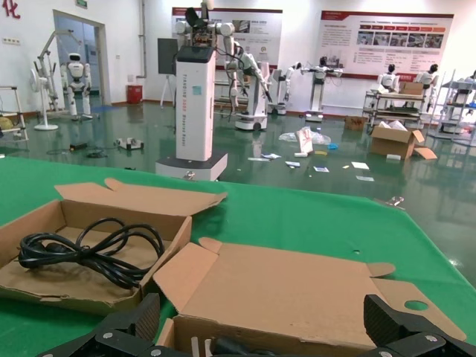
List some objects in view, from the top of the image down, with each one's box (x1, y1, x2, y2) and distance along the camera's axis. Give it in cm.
- white mobile robot: [155, 1, 235, 181]; 270.5 cm
- wall poster: [172, 7, 283, 68]; 652.7 cm
- wall poster: [318, 11, 454, 81]; 628.0 cm
- white mobile robot: [224, 35, 271, 130]; 564.5 cm
- white humanoid robot: [60, 53, 92, 118]; 567.6 cm
- white humanoid robot: [301, 57, 343, 122]; 648.7 cm
- white humanoid robot: [268, 62, 302, 115]; 685.3 cm
- white humanoid robot: [414, 64, 439, 112]; 550.9 cm
- white humanoid robot: [370, 64, 399, 109]; 572.5 cm
- open brown cardboard box: [399, 82, 423, 95]; 568.5 cm
- red box: [126, 85, 143, 104]; 682.6 cm
- open brown cardboard box: [370, 126, 437, 159]; 448.2 cm
- clear plastic bag: [279, 132, 331, 145]; 520.3 cm
- open brown cardboard box: [0, 178, 227, 315]; 38.9 cm
- coiled black cable: [19, 218, 164, 289]; 39.1 cm
- open brown cardboard box: [153, 238, 466, 356]; 34.3 cm

